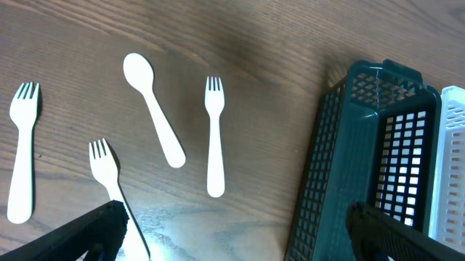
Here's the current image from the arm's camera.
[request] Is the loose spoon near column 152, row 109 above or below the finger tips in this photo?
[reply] In the photo, the loose spoon near column 152, row 109 is above the finger tips.
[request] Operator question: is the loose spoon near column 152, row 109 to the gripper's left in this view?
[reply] yes
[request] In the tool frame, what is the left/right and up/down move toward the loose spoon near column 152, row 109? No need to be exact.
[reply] The gripper should go 11 cm left and 4 cm down.
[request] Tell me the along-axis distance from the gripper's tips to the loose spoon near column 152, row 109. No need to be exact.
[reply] 21 cm more.
